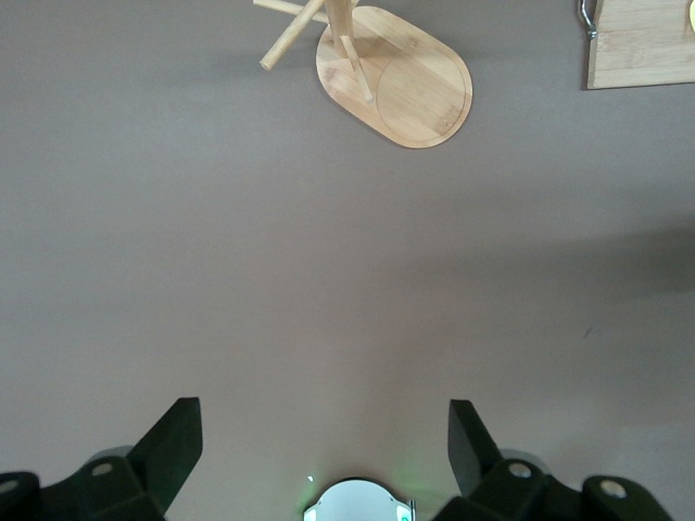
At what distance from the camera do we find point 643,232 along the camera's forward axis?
614 mm

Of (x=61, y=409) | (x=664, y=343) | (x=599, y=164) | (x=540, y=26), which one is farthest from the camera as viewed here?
(x=61, y=409)

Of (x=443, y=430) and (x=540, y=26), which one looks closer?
(x=540, y=26)

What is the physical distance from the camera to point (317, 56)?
55.0 cm

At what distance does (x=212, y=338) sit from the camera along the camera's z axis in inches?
26.15

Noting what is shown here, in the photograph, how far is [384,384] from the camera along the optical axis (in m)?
0.681

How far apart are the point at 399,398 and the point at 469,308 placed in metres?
0.188

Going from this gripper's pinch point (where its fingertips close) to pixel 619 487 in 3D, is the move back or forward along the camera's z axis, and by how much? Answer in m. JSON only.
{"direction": "back", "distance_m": 0.070}

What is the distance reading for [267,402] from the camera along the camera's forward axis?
0.692 metres

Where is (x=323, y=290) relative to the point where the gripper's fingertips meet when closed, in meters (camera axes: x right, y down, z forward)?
(-0.032, -0.024, 0.477)

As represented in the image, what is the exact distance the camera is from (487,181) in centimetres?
59.8

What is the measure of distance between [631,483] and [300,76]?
576mm

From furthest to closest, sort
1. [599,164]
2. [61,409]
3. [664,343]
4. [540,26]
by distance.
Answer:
[61,409] → [664,343] → [599,164] → [540,26]

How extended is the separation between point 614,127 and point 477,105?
0.193 meters

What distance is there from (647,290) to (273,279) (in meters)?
0.570

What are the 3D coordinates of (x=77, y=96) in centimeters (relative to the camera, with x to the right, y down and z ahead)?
(-37.7, -23.4, 57.5)

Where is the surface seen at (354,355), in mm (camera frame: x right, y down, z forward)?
(6, 143, 669)

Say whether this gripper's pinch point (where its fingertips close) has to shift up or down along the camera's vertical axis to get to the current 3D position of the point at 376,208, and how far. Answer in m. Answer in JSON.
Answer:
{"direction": "up", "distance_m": 0.144}

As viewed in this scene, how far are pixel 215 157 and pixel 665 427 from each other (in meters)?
0.836

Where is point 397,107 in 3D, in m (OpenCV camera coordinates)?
(0.063, -0.212, 0.565)

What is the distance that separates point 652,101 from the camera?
0.568m

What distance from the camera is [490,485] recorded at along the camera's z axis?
100 millimetres

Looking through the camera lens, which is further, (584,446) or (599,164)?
(584,446)

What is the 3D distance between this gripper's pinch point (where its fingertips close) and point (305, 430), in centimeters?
58.6

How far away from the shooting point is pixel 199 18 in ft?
1.808

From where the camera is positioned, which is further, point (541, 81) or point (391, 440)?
point (391, 440)

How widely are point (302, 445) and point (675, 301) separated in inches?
25.08
